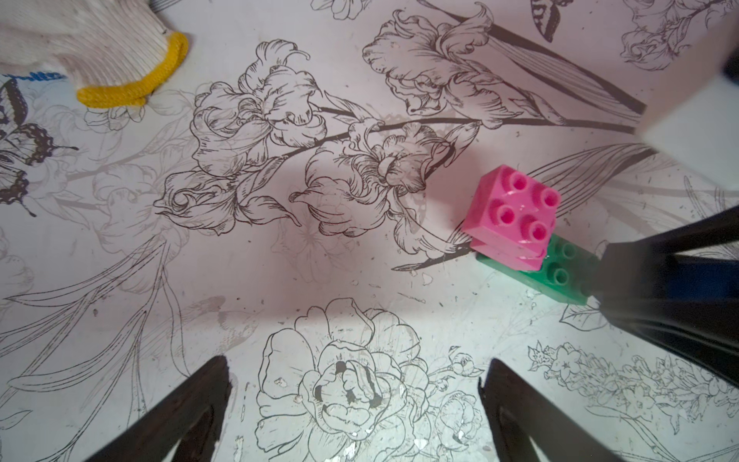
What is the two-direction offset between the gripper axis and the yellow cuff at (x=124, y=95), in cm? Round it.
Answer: 14 cm left and 8 cm up
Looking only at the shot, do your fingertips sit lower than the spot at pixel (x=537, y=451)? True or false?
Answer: False
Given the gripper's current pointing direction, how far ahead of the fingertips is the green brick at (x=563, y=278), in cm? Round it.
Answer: Approx. 6 cm
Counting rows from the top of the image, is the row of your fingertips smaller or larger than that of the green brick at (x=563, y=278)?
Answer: Larger
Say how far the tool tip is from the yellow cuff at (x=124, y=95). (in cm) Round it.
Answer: Approx. 20 cm
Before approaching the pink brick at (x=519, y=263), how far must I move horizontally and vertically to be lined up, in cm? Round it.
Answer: 9 cm right and 1 cm up
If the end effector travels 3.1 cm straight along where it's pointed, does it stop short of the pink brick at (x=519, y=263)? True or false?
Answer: True
